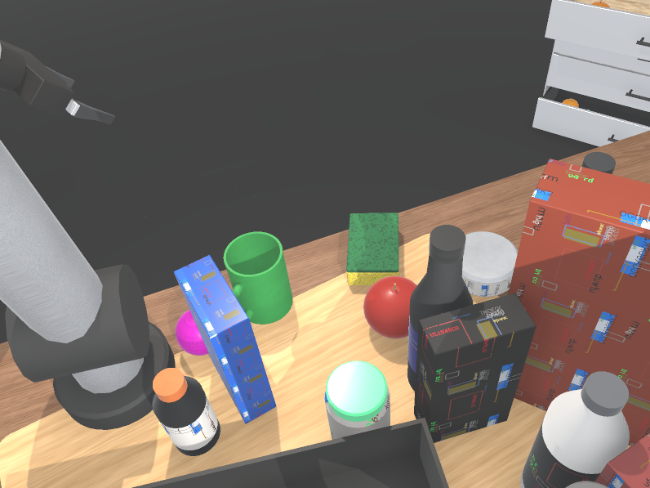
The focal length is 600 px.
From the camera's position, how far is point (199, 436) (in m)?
0.611

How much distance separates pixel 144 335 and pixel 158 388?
0.093 m

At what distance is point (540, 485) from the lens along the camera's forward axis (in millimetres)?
532

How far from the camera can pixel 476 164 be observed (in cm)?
226.4

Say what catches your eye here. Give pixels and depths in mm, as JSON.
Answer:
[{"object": "box", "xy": [227, 337], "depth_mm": 541}, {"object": "jar", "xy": [357, 399], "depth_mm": 552}, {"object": "mug", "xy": [264, 288], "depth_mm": 692}, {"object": "bottle", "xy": [579, 435], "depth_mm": 458}]

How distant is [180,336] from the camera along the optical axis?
2.254 feet

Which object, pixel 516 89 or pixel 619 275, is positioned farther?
pixel 516 89

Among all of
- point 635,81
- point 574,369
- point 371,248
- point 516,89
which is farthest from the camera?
point 516,89

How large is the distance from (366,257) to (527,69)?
2224 millimetres

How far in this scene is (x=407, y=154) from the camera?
92.13 inches

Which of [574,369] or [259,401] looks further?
[259,401]

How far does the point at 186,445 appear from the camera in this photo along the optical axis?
617 millimetres

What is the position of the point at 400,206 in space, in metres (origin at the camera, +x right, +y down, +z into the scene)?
(0.272, -0.135, 2.151)

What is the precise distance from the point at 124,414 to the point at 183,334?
0.104m

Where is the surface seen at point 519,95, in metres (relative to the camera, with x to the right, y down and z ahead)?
(0.825, -0.629, 2.532)

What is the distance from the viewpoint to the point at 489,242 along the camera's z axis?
2.476 ft

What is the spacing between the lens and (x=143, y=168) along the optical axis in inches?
95.26

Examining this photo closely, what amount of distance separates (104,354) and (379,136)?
196.5 centimetres
